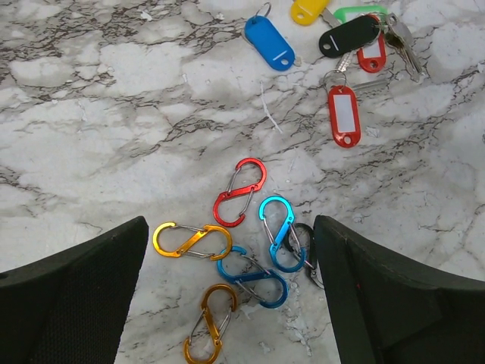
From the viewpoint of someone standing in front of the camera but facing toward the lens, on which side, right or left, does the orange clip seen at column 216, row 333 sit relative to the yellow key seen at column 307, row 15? right
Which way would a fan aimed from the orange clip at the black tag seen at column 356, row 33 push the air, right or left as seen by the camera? right
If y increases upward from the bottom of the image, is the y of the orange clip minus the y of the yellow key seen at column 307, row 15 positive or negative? negative
